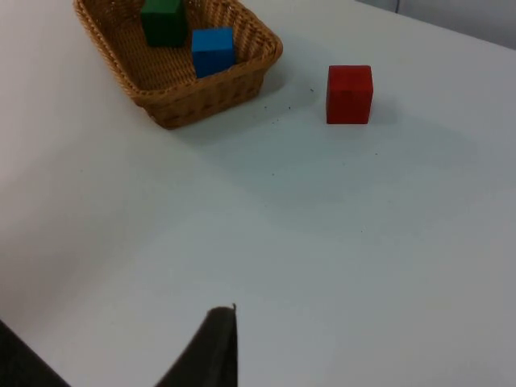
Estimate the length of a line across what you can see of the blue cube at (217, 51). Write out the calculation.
Physical span ≈ 5.0 cm
Endpoints: (192, 54), (233, 50)
Span in pixels = √((233 - 192)² + (54 - 50)²) = 41 px
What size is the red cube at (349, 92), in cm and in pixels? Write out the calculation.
Physical span ≈ 6.6 cm
Endpoints: (349, 66), (349, 123)
Span in pixels = 123 - 66 = 57 px
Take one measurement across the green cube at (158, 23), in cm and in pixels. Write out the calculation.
Physical span ≈ 6.1 cm
Endpoints: (142, 23), (186, 23)
Span in pixels = 186 - 142 = 44 px
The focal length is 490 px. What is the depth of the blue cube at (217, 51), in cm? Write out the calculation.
Depth = focal length · physical span / span in pixels = 490 · 5.0 / 41 = 59.8 cm
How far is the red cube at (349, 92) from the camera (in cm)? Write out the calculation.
Depth = focal length · physical span / span in pixels = 490 · 6.6 / 57 = 56.7 cm
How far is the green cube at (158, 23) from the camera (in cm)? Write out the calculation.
Depth = focal length · physical span / span in pixels = 490 · 6.1 / 44 = 67.9 cm
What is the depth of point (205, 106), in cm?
59.0
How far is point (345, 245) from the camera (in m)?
0.476
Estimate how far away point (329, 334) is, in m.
0.417
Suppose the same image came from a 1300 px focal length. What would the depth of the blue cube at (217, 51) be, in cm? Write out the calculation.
Depth = focal length · physical span / span in pixels = 1300 · 5.0 / 41 = 158.5 cm
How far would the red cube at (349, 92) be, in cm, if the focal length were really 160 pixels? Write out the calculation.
Depth = focal length · physical span / span in pixels = 160 · 6.6 / 57 = 18.5 cm
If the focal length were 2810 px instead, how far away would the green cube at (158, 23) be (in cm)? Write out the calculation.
Depth = focal length · physical span / span in pixels = 2810 · 6.1 / 44 = 389.6 cm
